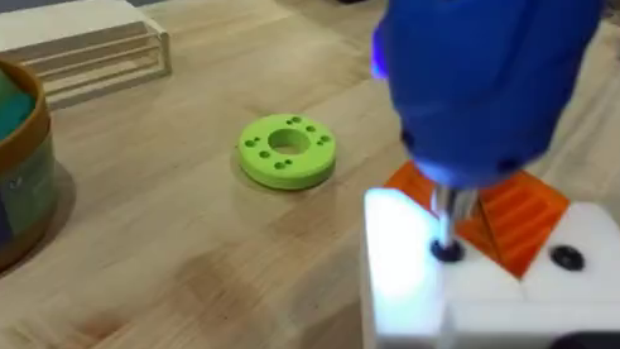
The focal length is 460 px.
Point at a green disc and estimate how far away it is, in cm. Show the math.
Location: (288, 146)
Edges: (239, 151), (335, 151)
Apparent size = 335 - 239 = 96 px
True size ≈ 8.4 cm
Depth = focal length × true size / apparent size = 460 × 8.4 / 96 = 40.2 cm
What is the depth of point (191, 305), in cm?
30.0
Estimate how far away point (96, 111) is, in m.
0.44
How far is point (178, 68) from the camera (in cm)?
52.0
